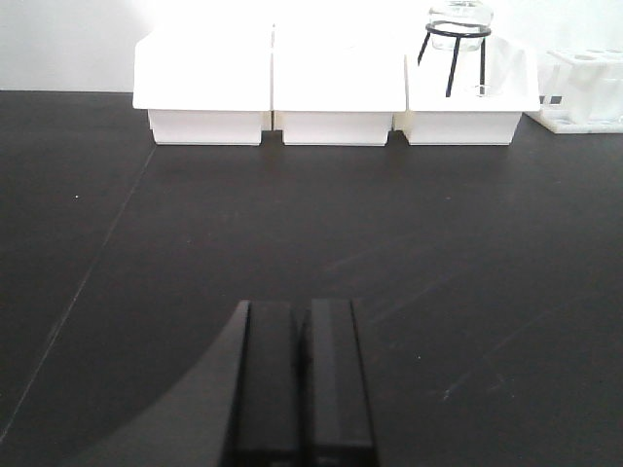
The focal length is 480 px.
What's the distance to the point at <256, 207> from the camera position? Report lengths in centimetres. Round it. About 46 centimetres from the camera.
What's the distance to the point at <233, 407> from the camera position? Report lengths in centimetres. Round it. About 7 centimetres from the camera.
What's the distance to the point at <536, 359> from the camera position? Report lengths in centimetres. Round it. About 30 centimetres from the camera.
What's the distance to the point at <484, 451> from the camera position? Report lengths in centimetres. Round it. About 25 centimetres from the camera.
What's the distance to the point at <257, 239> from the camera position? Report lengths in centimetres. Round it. About 41 centimetres from the camera.
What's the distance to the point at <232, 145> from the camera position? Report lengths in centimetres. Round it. About 59 centimetres from the camera.
